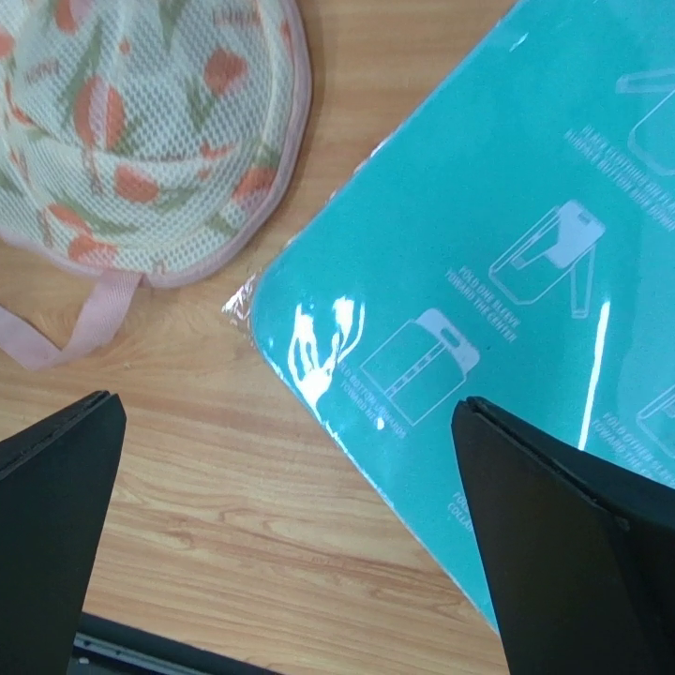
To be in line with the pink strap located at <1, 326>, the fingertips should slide 170 millimeters to the left.
